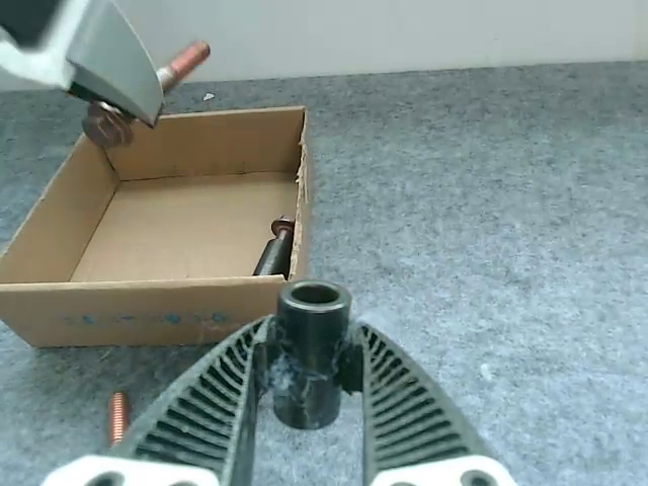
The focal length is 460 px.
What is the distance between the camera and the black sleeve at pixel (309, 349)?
4.3 in

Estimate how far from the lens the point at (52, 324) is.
9.4 in

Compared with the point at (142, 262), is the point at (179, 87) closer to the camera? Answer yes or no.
no

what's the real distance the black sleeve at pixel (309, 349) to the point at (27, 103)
20.2 in

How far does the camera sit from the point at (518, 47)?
16.0 in

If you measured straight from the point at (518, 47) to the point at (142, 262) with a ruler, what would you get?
14.2 in

